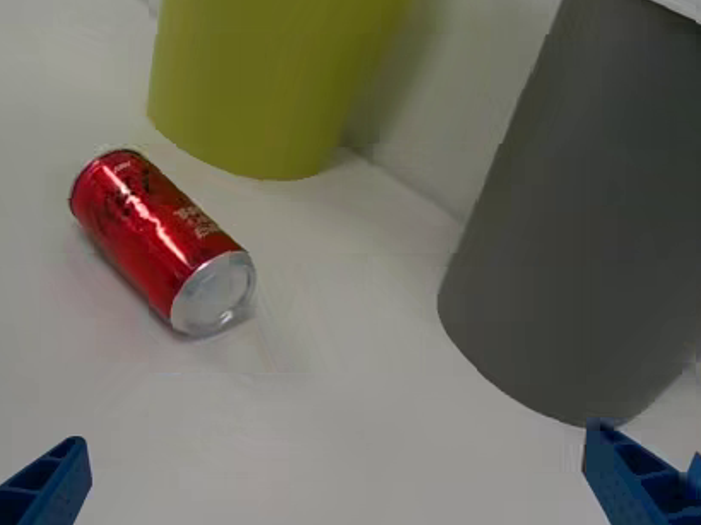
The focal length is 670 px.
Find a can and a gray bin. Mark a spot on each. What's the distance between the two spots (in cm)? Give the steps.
Can: at (185, 265), depth ≈ 31.9 cm
Gray bin: at (614, 221), depth ≈ 33.8 cm
Offset across the image ≈ 21.4 cm
Depth offset = 33.8 - 31.9 = 1.9 cm
Distance = √(offset across the image² + depth offset²) = √(21.4² + 1.9²) = 21.5 cm
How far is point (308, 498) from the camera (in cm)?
29.2
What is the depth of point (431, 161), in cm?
59.9
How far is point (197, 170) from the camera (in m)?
0.494
